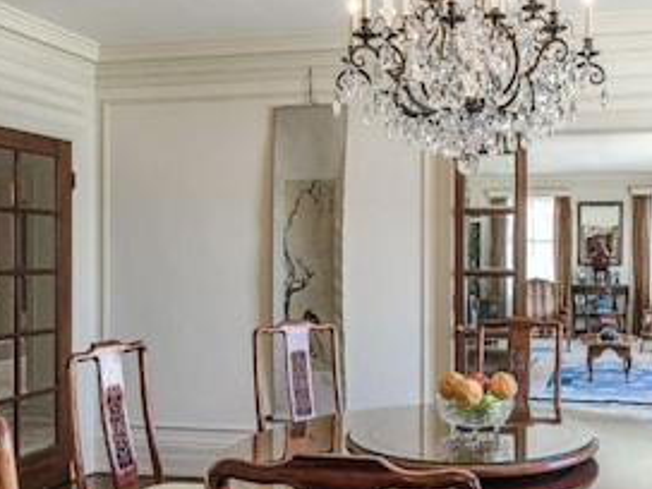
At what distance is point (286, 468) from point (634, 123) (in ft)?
11.3

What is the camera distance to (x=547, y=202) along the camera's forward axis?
10.6m

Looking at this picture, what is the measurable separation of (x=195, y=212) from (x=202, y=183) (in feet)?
0.58

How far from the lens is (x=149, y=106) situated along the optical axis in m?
5.18

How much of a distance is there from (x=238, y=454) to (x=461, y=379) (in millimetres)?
701

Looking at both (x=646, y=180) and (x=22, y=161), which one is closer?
(x=22, y=161)

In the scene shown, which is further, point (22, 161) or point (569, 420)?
point (22, 161)

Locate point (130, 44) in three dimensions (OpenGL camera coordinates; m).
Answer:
(-1.13, 1.20, -5.13)

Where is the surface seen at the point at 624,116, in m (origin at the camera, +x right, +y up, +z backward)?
(1.60, 0.70, -4.13)

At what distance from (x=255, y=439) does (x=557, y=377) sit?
122 cm

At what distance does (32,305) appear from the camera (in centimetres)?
485

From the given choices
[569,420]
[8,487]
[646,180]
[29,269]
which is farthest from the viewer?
[646,180]

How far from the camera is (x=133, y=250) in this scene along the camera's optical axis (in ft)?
17.1

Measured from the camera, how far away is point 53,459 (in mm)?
4870

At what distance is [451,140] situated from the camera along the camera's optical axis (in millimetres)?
2591

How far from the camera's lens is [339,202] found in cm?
472

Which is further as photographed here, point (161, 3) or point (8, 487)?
point (161, 3)

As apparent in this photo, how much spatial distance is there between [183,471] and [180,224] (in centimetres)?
146

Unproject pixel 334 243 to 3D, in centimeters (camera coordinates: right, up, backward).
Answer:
(7, 1, -474)

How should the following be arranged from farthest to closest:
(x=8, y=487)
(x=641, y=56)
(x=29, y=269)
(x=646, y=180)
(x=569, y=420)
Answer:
(x=646, y=180) → (x=29, y=269) → (x=641, y=56) → (x=569, y=420) → (x=8, y=487)

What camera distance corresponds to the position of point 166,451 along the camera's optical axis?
513 cm

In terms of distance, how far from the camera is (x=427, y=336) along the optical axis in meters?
4.53

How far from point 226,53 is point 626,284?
7.20m
